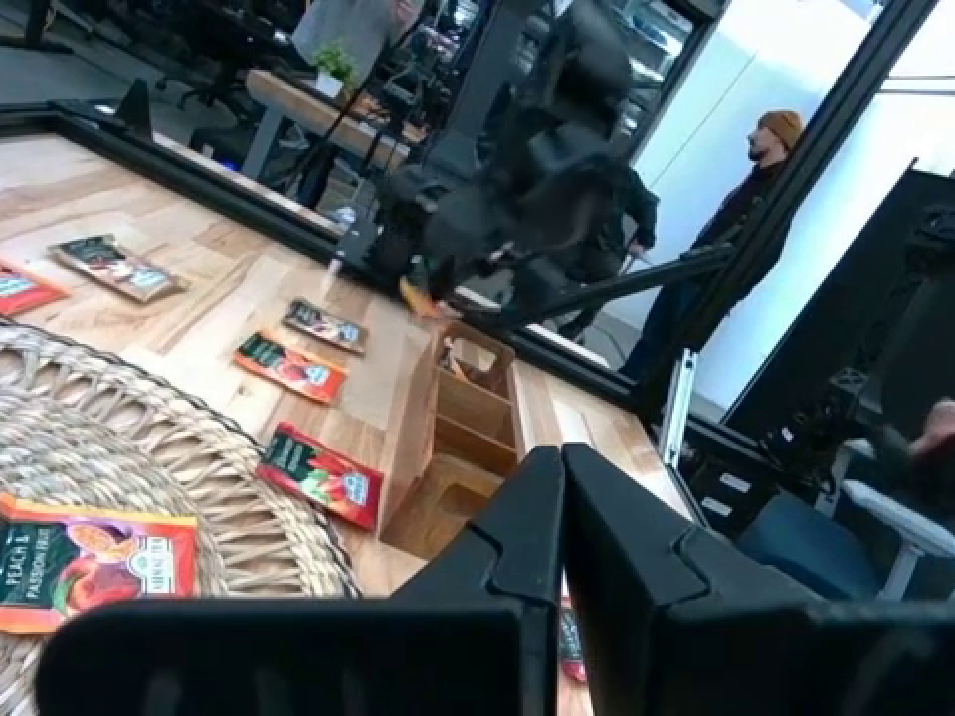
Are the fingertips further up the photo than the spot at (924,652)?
yes
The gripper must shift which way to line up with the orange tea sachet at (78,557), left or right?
left
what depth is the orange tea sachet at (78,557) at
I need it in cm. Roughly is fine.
25cm
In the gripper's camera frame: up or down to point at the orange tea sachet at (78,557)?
down
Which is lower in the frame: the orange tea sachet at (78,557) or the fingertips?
the orange tea sachet at (78,557)
